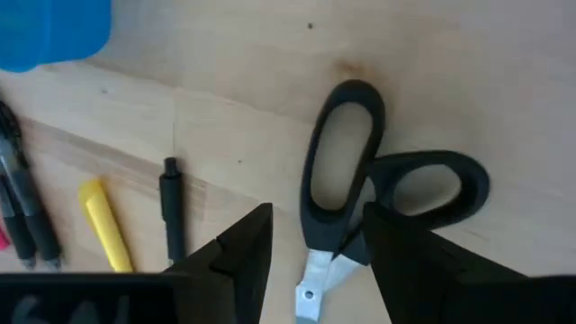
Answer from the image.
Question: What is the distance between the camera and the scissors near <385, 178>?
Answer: 118 millimetres

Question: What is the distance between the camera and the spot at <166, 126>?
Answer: 149 millimetres

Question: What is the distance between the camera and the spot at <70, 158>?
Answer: 179 millimetres

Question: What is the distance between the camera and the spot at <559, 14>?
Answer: 91 millimetres

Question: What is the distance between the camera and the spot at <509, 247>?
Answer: 124 millimetres

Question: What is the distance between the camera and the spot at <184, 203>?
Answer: 166 millimetres

